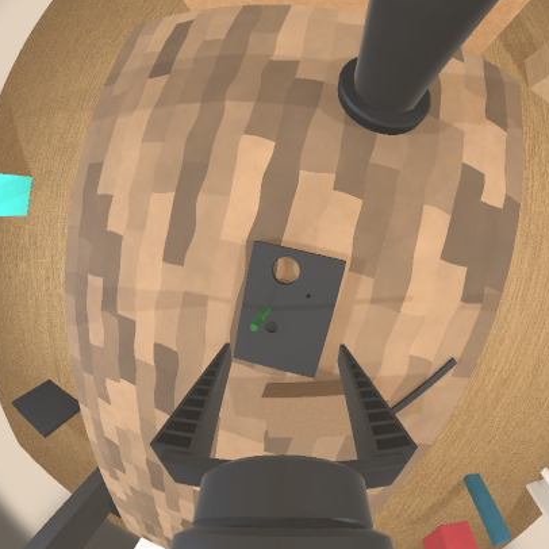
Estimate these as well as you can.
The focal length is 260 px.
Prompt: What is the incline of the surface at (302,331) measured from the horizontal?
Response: 0 degrees

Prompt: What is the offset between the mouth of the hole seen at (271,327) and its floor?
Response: 0.2 inches

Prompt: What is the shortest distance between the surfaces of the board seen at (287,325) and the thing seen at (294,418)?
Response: 0.3 inches

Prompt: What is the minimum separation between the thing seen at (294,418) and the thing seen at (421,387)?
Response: 0.5 inches

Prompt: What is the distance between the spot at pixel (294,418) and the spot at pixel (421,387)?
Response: 5.5 inches

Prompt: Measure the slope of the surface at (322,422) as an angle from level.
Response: 0 degrees

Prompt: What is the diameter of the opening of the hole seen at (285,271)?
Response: 1.0 inches

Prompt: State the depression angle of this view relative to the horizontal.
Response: 78 degrees

